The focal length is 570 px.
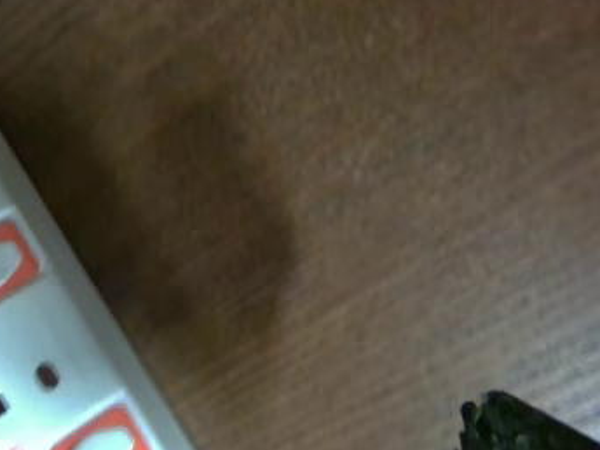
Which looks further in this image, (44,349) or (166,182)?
(166,182)

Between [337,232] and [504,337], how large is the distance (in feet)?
0.16

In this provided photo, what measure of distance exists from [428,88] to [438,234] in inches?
1.49

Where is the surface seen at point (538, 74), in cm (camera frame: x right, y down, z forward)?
(5.8, -3.8, 15.1)

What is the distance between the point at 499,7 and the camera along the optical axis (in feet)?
0.49

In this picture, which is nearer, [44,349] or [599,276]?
[44,349]

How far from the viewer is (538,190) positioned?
15.2 centimetres

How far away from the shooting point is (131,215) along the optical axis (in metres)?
0.15

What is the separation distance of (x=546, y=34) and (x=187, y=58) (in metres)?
0.09

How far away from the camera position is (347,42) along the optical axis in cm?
15.1

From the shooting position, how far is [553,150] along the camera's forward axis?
152 mm

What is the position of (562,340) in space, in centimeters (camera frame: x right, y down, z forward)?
(6.4, 2.9, 15.4)

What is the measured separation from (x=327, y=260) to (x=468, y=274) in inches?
1.40

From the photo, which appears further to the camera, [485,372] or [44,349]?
[485,372]

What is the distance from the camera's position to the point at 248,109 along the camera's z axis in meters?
0.15

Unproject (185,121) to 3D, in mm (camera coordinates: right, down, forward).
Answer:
(-32, -29, 153)

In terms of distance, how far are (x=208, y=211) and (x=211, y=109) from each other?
0.093 ft

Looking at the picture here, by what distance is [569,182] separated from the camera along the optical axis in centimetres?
15.2

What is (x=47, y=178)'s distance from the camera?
154 mm

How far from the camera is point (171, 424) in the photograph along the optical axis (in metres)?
0.15

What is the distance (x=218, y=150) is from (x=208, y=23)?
35 mm
